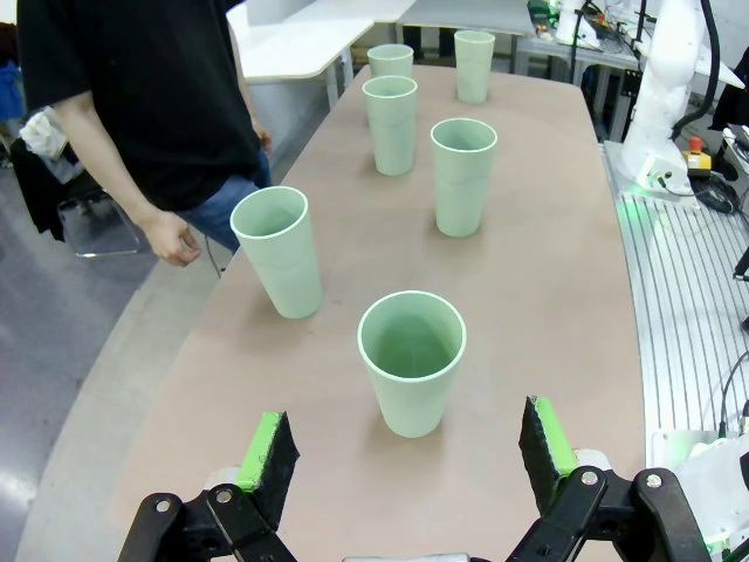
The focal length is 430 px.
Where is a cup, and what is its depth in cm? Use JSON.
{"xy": [284, 239], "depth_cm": 43.9}
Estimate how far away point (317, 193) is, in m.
0.728
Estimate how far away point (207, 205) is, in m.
0.788
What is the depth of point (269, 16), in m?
1.990
